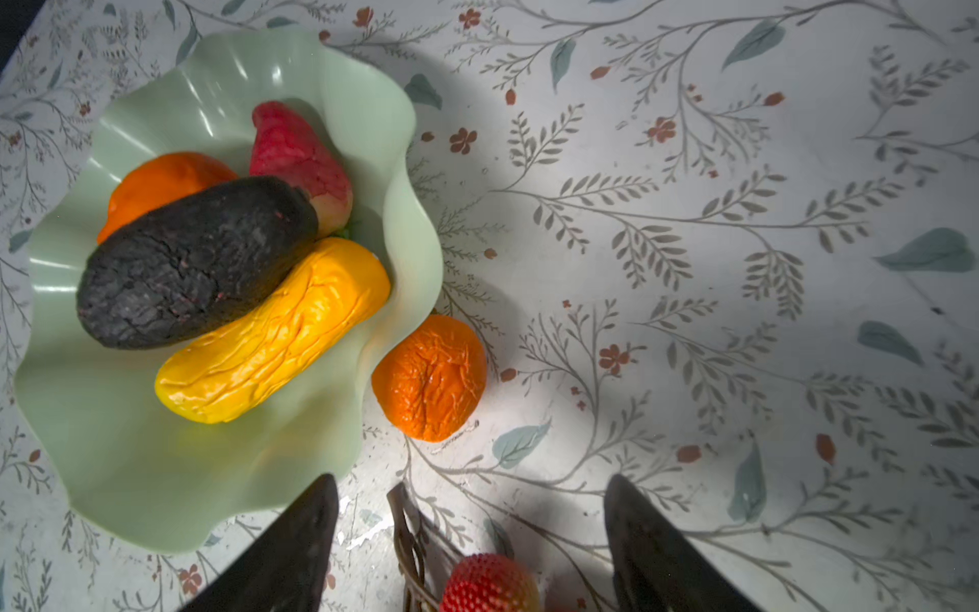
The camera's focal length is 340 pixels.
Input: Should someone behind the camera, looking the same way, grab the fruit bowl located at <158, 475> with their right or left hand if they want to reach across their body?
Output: right
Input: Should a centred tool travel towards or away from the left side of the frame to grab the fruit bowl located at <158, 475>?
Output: towards
